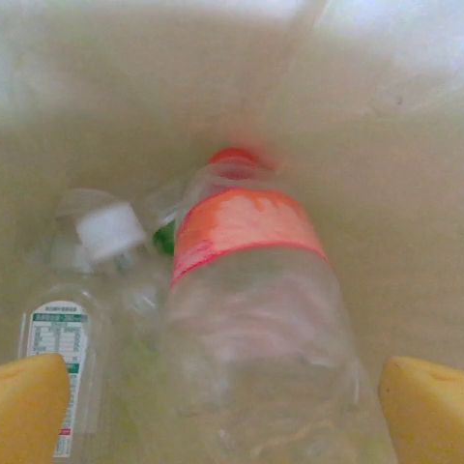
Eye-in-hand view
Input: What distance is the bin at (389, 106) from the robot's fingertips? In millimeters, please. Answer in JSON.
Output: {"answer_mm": 94}
